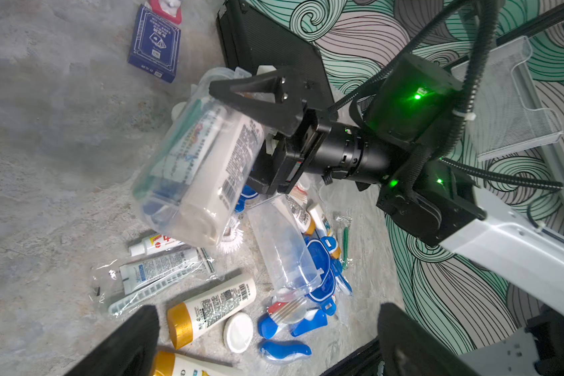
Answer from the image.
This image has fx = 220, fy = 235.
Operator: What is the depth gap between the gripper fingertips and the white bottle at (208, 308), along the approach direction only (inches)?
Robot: 4.8 in ahead.
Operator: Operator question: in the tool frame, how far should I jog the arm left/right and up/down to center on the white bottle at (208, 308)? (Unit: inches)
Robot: Go 2.9 in left and 6.6 in down.
